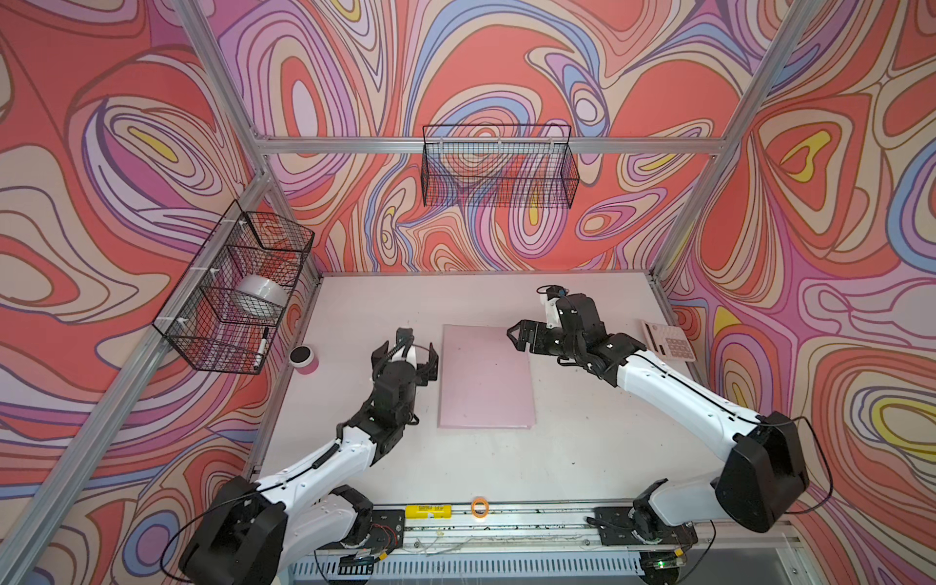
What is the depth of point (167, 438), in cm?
66.0
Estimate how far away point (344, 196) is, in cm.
105.9
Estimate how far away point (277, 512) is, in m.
0.418
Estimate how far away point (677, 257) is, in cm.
118.2
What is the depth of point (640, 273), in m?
1.278
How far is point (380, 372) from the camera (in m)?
0.750
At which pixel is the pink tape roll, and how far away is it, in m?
(301, 357), 0.956 m
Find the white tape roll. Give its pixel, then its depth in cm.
(255, 285), 76.5 cm
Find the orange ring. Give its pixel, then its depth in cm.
(478, 500), 77.9 cm
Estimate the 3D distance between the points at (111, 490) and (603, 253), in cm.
131.2
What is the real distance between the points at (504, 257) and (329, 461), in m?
0.888
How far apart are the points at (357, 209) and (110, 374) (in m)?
0.703
